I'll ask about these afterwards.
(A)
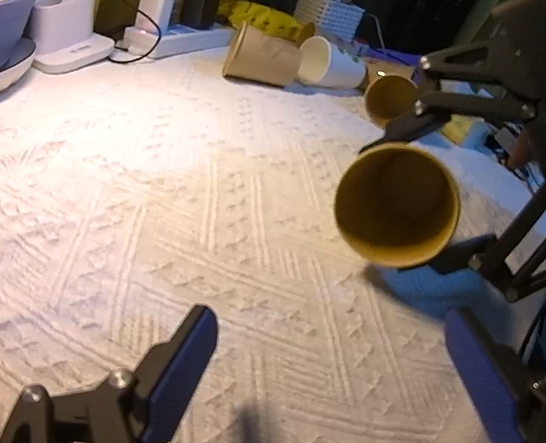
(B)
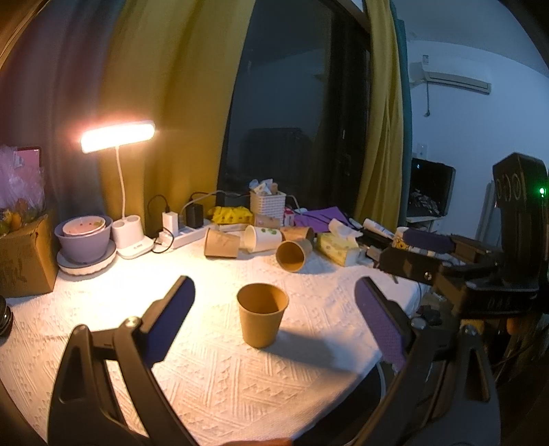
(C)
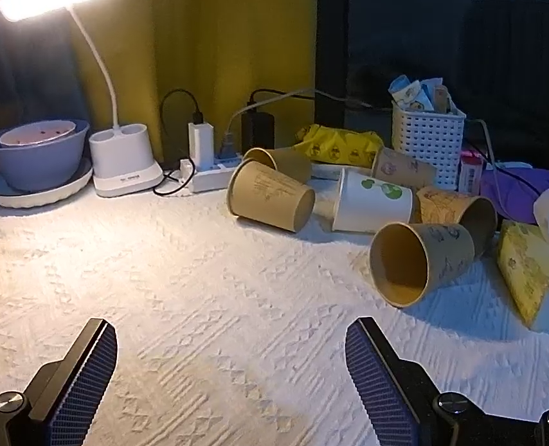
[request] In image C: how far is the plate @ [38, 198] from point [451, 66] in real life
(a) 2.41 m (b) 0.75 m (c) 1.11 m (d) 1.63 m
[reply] (b)
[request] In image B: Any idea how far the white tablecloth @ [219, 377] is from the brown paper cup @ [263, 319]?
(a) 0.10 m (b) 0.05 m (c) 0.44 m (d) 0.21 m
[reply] (a)
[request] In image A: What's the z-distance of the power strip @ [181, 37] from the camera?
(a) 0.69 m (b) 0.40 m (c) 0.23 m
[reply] (b)
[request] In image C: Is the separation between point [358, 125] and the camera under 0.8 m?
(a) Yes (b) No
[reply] (a)
